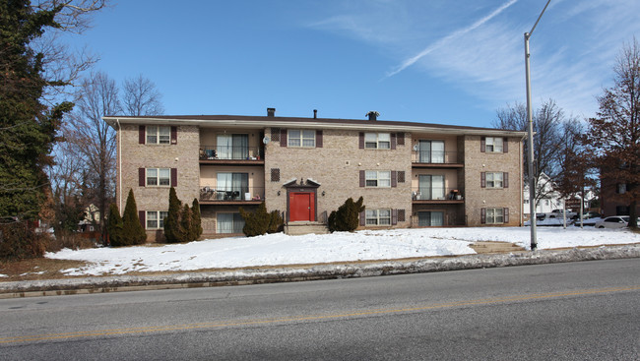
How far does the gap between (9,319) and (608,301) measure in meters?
10.4

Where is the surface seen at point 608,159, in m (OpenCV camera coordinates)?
(15.22, -1.09, 20.48)

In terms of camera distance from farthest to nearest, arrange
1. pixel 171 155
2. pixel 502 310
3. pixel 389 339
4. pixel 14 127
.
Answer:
pixel 171 155 → pixel 14 127 → pixel 502 310 → pixel 389 339

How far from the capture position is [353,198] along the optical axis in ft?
86.9

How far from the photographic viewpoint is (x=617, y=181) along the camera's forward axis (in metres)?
21.4

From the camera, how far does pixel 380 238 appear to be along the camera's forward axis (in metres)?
18.9

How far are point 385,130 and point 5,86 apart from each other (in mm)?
20640

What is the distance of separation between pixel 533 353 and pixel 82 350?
214 inches

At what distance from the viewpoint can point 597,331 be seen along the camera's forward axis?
509cm

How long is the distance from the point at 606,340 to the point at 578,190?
20832 millimetres

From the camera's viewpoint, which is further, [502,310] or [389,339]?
[502,310]

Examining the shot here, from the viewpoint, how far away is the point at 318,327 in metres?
5.63

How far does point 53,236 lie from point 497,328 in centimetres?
1940

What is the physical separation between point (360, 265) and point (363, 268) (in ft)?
0.99

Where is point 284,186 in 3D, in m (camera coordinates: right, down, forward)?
(-2.34, 0.38, 25.30)

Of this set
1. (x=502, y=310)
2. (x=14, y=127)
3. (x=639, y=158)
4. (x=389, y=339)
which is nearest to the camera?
(x=389, y=339)

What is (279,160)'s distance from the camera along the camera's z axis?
83.4ft

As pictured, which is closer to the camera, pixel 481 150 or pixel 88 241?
pixel 88 241

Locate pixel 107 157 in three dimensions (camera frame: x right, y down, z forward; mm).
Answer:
(-19436, -2074, 35625)

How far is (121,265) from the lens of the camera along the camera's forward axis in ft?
44.4

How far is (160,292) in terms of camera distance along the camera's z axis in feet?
31.2

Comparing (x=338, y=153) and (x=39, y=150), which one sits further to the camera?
(x=338, y=153)

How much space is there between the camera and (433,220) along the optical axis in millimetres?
28688
